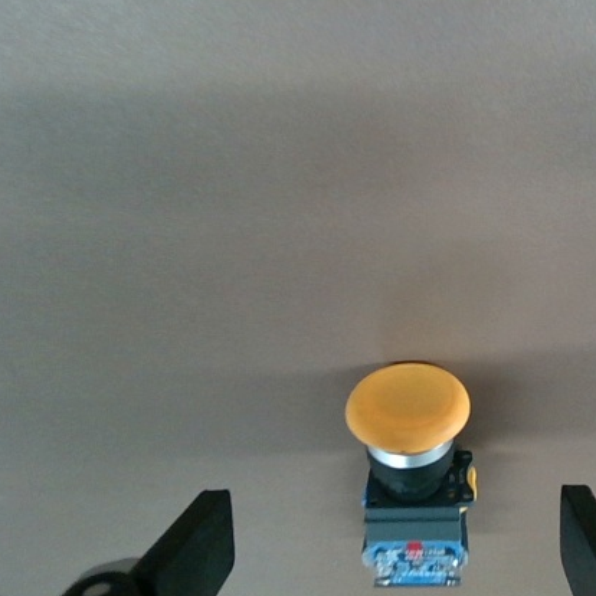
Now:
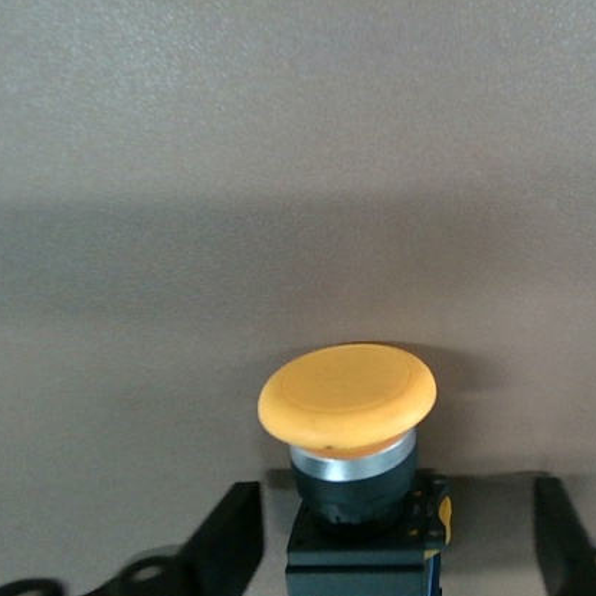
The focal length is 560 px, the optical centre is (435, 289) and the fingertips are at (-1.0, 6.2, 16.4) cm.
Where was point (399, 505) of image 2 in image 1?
[442, 479]
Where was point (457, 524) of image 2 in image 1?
[477, 481]
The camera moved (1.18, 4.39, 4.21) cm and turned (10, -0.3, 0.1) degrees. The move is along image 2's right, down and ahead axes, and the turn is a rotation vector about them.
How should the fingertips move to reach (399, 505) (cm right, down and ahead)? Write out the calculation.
In image 1: (442, 479)
Lens distortion: small
With the camera's turn undone = (442, 479) rotated by (-10, 0.3, -0.1) degrees = (446, 596)
Parallax in y = 596 - 505 = 91 px
Pixels from centre = 596 - 289 = 307 px
Depth = (focal length * move down - pixels from centre * move ahead) / parallax = (560 * 4.39 - 307 * 4.21) / 91 = (2458.4 - 1292.47) / 91 = 1165.93 / 91 = 12.8 cm
Right of the camera = (x - centre x) * depth / focal length = (399 - 435) * 12.8 / 560 = -0.8 cm
Down from the camera = (y - centre y) * depth / focal length = (505 - 289) * 12.8 / 560 = 4.9 cm
Offset = (right, down, depth) - fingertips = (-0.8, 4.9, 12.8) - (-1.0, 6.2, 16.4) = (0.2, -1.3, -3.6) cm
Between the fingers? maybe
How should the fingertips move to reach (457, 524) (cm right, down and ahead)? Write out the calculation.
In image 1: (477, 481)
Lens distortion: small
With the camera's turn undone = (477, 481) rotated by (-10, 0.3, -0.1) degrees = (484, 598)
Parallax in y = 598 - 524 = 74 px
Pixels from centre = 598 - 289 = 309 px
Depth = (focal length * move down - pixels from centre * move ahead) / parallax = (560 * 4.39 - 309 * 4.21) / 74 = (2458.4 - 1300.89) / 74 = 1157.51 / 74 = 15.6 cm
Right of the camera = (x - centre x) * depth / focal length = (457 - 435) * 15.6 / 560 = 0.6 cm
Down from the camera = (y - centre y) * depth / focal length = (524 - 289) * 15.6 / 560 = 6.5 cm
Offset = (right, down, depth) - fingertips = (0.6, 6.5, 15.6) - (-1.0, 6.2, 16.4) = (1.6, 0.3, -0.8) cm
Between the fingers? yes
